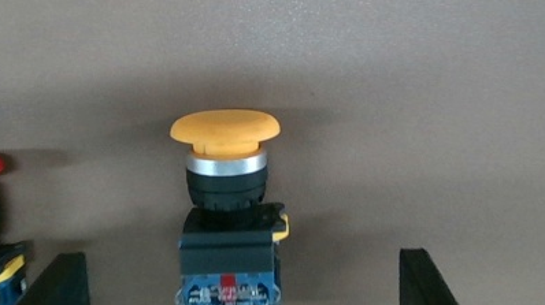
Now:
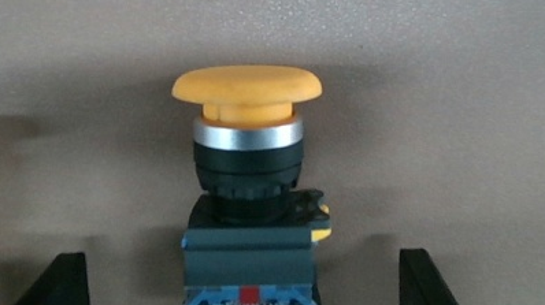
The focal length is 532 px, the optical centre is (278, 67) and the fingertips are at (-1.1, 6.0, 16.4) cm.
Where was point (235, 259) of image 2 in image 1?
[217, 254]
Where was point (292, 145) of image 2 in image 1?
[258, 171]
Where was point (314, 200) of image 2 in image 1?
[276, 210]
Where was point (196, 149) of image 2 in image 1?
[188, 175]
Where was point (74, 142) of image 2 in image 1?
[96, 168]
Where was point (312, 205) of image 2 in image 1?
[275, 214]
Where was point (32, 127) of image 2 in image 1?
[62, 158]
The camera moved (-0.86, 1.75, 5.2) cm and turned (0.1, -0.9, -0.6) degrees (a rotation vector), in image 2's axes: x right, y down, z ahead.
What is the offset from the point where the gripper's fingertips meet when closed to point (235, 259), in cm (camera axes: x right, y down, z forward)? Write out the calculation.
Match in image 1: (217, 254)
Lens distortion: small
Without the rotation = (217, 254) rotated by (-0.1, 0.9, 0.6) degrees = (223, 254)
Shift in x = 223 − 235 = -12 px
Pixels from centre = 223 − 278 = -55 px
Depth = (focal length × move right − pixels from centre × move ahead) ÷ shift = (532 × (-0.86) − (-55) × 5.2) ÷ (-12) = (-457.52 − (-286)) ÷ (-12) = -171.52 ÷ (-12) = 14.3 cm
Right of the camera = (x − centre x) × depth ÷ focal length = (235 − 278) × 14.3 ÷ 532 = -1.2 cm
Down from the camera = (y − centre y) × depth ÷ focal length = (259 − 67) × 14.3 ÷ 532 = 5.2 cm
Offset = (right, down, depth) − fingertips = (-1.2, 5.2, 14.3) − (-1.1, 6.0, 16.4) = (-0.1, -0.8, -2.1) cm
If I closed now, would that point be between the fingertips? maybe
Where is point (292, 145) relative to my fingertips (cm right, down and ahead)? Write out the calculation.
Match in image 1: (258, 171)
Lens distortion: small
Without the rotation = (258, 171) rotated by (-0.1, 0.9, 0.6) degrees = (265, 172)
Shift in x = 265 − 292 = -27 px
Pixels from centre = 265 − 278 = -13 px
Depth = (focal length × move right − pixels from centre × move ahead) ÷ shift = (532 × (-0.86) − (-13) × 5.2) ÷ (-27) = (-457.52 − (-67.6)) ÷ (-27) = -389.92 ÷ (-27) = 14.4 cm
Right of the camera = (x − centre x) × depth ÷ focal length = (292 − 278) × 14.4 ÷ 532 = 0.4 cm
Down from the camera = (y − centre y) × depth ÷ focal length = (145 − 67) × 14.4 ÷ 532 = 2.1 cm
Offset = (right, down, depth) − fingertips = (0.4, 2.1, 14.4) − (-1.1, 6.0, 16.4) = (1.5, -3.9, -2.0) cm
If I closed now, would that point be between the fingertips? no
